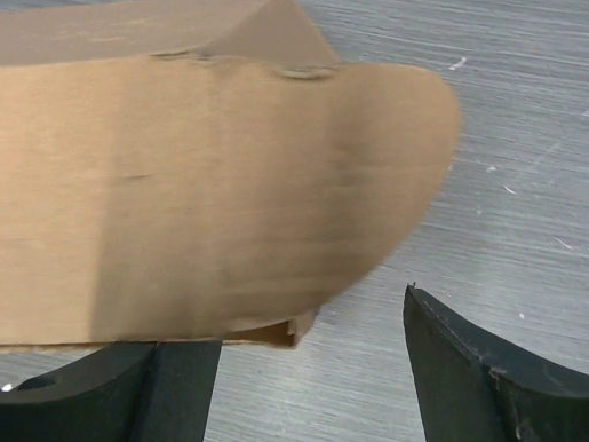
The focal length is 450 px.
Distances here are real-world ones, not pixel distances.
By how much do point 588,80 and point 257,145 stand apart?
275 millimetres

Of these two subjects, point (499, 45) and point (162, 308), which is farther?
point (499, 45)

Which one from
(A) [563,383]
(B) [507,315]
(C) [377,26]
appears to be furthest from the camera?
(C) [377,26]

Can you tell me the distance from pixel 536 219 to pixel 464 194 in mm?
48

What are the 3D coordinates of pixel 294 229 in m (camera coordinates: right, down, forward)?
(0.000, 0.002, 0.105)

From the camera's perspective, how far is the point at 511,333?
0.907 ft

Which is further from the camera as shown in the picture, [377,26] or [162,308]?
[377,26]

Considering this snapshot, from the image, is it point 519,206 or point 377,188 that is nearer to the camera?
point 377,188

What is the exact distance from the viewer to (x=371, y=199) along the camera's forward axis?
0.107 metres

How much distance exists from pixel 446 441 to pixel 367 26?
0.272 m

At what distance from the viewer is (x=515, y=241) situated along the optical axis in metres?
0.281

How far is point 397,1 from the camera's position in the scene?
30.2cm

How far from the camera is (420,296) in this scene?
5.21 inches

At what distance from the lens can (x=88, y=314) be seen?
0.103 metres

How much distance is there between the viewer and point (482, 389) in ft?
0.250

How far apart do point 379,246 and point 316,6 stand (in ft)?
0.827

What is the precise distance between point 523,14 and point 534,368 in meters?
0.289

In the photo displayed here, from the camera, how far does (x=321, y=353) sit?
0.290 metres

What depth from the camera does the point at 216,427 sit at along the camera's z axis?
295 millimetres

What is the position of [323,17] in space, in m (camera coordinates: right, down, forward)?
(0.020, -0.136, 0.307)

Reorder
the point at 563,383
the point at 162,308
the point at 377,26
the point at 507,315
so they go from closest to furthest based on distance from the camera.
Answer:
the point at 563,383, the point at 162,308, the point at 507,315, the point at 377,26

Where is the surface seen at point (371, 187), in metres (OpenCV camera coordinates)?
(0.018, -0.008, 0.107)

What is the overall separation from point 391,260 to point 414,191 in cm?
18.7
